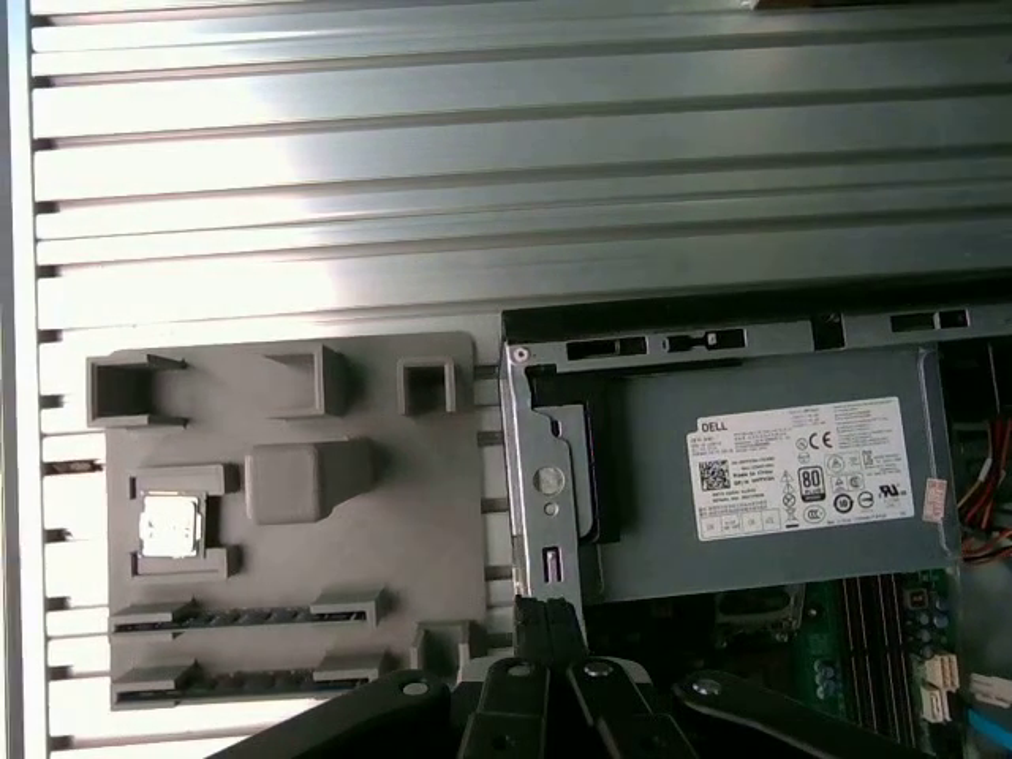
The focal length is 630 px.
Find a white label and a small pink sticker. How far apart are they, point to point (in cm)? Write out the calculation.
White label: at (807, 467), depth ≈ 21.8 cm
Small pink sticker: at (936, 489), depth ≈ 21.8 cm
Gap across the image ≈ 4.7 cm
Depth gap = 21.8 - 21.8 = 0.0 cm
Straight-line distance = √(gap across the image² + depth gap²) = √(4.7² + 0.0²) = 4.7 cm
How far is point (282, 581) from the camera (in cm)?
36.2
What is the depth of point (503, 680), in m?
0.109
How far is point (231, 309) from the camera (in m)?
0.378
